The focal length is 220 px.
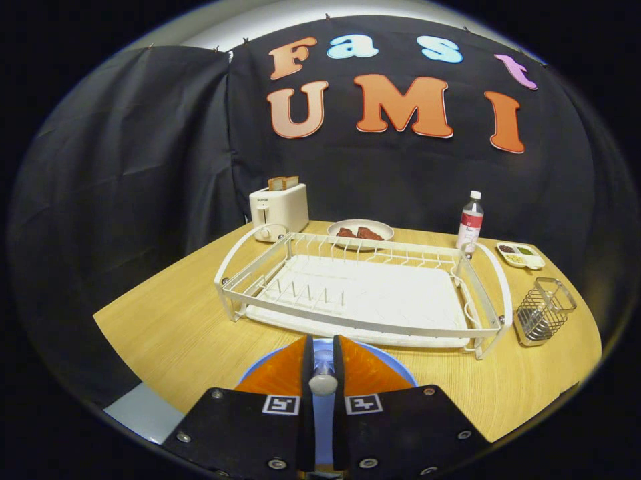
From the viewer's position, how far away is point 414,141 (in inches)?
24.94

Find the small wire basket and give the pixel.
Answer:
(546, 310)

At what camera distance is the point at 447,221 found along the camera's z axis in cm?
70.4

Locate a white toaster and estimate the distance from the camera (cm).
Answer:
(278, 210), 54.1 cm

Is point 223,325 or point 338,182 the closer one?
point 223,325

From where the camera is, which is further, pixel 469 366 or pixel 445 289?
pixel 445 289

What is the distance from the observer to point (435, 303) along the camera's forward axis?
0.33 m

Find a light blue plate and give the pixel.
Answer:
[324, 416]

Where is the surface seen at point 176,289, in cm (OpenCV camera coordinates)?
(-31.2, 12.0, 38.8)

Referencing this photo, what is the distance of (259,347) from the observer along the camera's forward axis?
26.0 centimetres

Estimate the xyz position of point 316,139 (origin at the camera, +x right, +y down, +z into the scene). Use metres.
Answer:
(-0.017, -0.444, 0.753)

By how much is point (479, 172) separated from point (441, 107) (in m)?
0.30

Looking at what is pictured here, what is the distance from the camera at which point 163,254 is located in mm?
706

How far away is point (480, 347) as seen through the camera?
0.20m

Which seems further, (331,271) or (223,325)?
(331,271)

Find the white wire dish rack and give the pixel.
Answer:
[369,328]

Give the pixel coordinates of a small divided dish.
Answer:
(520, 255)

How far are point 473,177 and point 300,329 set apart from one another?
0.76 meters

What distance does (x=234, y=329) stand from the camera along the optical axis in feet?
0.96

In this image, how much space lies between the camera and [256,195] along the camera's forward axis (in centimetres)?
53.8

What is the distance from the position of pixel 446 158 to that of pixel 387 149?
0.21 m

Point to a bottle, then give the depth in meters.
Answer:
[469, 223], 0.468 meters

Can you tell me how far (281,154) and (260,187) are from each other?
0.20 meters
